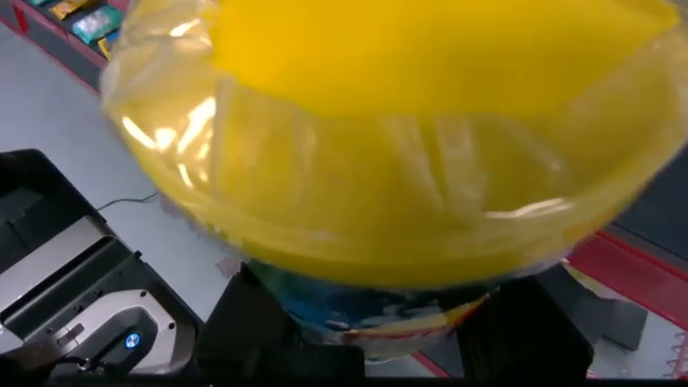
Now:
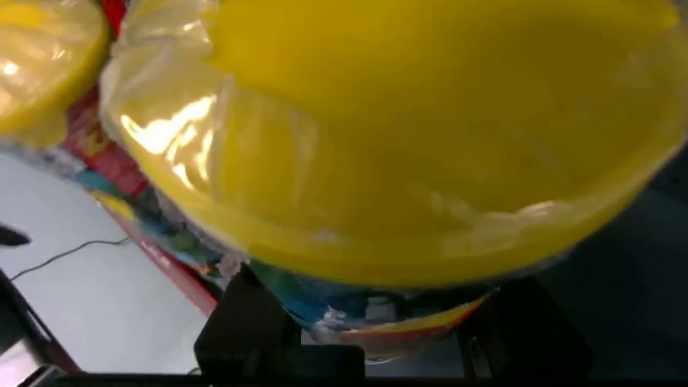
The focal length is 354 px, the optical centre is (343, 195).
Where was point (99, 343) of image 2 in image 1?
hidden
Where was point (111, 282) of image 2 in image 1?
[139, 234]
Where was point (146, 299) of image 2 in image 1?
[174, 248]
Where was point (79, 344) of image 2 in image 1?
hidden
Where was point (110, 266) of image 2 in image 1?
[137, 220]
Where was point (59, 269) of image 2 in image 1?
hidden
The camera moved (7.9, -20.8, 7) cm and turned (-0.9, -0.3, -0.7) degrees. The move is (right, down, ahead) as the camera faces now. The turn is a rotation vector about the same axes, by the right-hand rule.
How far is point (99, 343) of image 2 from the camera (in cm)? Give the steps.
Match in image 1: hidden, so can't triangulate
Depth: about 124.4 cm
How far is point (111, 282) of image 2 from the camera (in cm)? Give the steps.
Match in image 1: (139, 234)
Lens distortion: small
With the camera's turn undone = (139, 234) rotated by (0.9, 0.3, 0.7) degrees = (141, 226)
Parallax in y = 226 - 282 = -56 px
Pixels from centre = 226 - 195 = 31 px
Depth = (focal length * move down - pixels from centre * move ahead) / parallax = (354 * (-20.8) - 31 * 7) / (-56) = (-7363.2 - 217) / (-56) = -7580.2 / (-56) = 135.4 cm
